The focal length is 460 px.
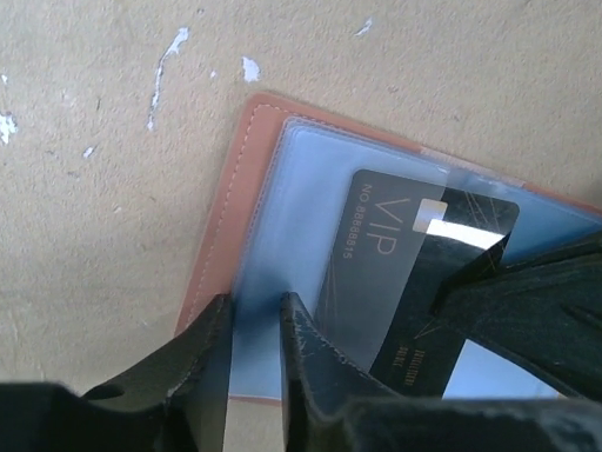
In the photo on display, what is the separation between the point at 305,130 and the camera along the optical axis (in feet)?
0.455

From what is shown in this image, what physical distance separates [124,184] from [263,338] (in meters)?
0.069

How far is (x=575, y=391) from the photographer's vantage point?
139 mm

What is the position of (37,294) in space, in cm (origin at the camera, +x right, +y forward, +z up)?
(-8.3, 13.9, -2.2)

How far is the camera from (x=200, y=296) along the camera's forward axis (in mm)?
151

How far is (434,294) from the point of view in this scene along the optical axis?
0.159 meters

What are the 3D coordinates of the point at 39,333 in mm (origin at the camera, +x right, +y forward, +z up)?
(-84, 143, -35)

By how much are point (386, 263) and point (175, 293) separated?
0.070 m

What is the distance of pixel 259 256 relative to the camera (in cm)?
14.8

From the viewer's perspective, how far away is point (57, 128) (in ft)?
0.417

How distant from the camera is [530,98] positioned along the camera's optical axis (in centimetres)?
15.6

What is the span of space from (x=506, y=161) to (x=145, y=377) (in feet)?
0.450

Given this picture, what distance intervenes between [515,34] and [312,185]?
82mm

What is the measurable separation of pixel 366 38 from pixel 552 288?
0.092 metres

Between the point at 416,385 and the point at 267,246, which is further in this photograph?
the point at 416,385

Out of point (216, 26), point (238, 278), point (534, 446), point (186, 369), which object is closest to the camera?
point (534, 446)

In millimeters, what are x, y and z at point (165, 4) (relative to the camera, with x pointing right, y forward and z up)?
(-38, 124, 61)

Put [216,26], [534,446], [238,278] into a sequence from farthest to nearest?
[238,278], [216,26], [534,446]

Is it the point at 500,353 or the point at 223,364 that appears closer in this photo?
the point at 223,364

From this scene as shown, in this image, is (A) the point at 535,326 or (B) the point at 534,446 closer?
(B) the point at 534,446

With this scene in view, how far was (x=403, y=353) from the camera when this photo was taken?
0.164 meters

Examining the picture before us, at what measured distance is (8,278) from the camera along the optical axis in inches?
5.35

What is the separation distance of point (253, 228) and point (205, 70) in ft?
0.164
